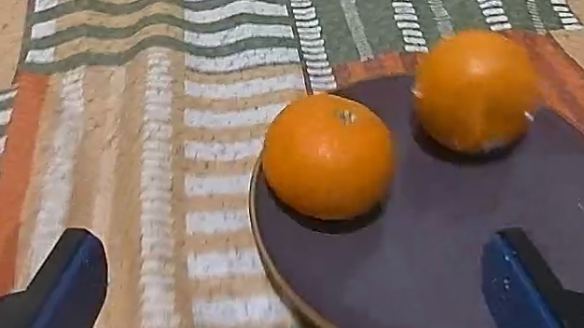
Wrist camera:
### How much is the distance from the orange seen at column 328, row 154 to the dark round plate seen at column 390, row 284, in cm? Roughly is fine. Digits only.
7

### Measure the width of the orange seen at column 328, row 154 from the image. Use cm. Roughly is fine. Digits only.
6

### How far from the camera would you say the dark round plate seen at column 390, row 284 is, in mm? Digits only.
242

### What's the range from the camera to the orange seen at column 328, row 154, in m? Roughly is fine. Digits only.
0.25

